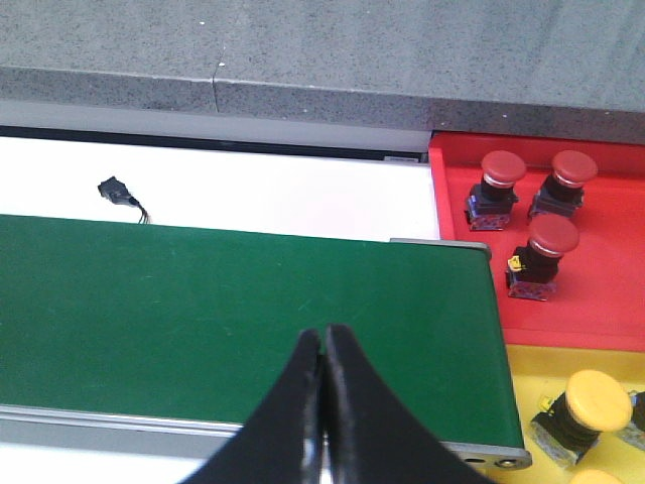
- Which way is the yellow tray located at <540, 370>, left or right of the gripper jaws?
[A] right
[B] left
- [A]
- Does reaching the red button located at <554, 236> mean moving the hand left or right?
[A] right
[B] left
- [A]
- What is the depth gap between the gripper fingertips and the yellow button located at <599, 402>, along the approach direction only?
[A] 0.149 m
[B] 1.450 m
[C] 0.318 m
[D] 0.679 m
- [A]
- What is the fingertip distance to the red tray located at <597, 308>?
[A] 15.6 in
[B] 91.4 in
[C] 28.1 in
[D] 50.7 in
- [A]
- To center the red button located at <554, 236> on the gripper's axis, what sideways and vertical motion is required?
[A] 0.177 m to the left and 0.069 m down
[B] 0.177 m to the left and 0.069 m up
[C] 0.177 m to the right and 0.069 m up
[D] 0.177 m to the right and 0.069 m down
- [D]
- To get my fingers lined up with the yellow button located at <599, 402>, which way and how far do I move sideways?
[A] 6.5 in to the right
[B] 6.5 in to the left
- [A]
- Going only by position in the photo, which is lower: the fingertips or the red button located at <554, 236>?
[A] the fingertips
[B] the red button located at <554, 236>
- [A]
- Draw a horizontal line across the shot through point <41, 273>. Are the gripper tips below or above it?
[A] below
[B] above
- [A]
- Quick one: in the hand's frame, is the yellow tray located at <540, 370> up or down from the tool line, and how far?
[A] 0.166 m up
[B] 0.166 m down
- [B]
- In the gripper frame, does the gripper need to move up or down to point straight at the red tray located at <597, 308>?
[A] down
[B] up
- [A]
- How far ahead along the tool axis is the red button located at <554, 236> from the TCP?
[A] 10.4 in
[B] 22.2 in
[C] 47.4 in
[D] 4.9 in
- [A]
